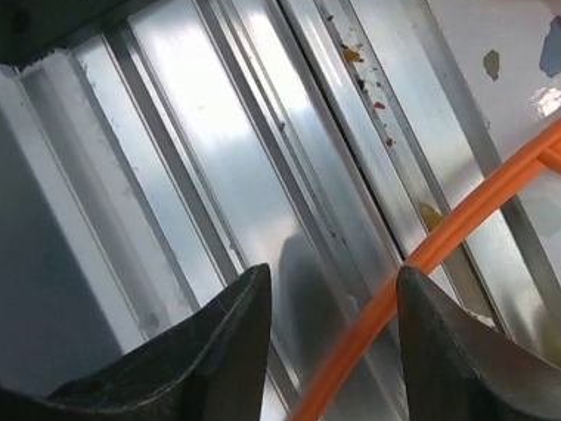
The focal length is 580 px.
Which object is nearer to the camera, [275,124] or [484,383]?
[484,383]

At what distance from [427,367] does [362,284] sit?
7.3cm

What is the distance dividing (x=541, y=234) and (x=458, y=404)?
0.100m

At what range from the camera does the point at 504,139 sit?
157 millimetres

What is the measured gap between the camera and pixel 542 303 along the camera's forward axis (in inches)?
6.25

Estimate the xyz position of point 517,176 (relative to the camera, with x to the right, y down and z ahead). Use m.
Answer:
(0.063, -0.009, 0.150)

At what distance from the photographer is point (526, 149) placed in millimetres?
150

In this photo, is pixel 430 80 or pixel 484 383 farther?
pixel 430 80

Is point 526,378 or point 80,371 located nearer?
point 526,378

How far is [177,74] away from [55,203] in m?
0.055

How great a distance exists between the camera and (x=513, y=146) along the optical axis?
157mm

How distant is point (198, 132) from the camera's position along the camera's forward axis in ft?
0.573

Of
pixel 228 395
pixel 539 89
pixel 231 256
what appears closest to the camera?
pixel 228 395

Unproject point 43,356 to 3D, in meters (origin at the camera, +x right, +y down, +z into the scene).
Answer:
(-0.075, 0.047, 0.192)

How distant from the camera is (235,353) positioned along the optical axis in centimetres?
9.9

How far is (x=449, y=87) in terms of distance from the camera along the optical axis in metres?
0.159

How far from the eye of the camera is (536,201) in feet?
0.514

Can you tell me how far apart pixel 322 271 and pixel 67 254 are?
80 mm

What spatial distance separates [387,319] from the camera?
16.3cm

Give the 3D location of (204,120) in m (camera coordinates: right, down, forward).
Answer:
(-0.022, -0.027, 0.174)

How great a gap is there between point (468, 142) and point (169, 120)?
8.8 cm

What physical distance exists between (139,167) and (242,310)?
8.3 centimetres

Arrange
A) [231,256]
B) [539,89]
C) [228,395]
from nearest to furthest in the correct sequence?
1. [228,395]
2. [539,89]
3. [231,256]
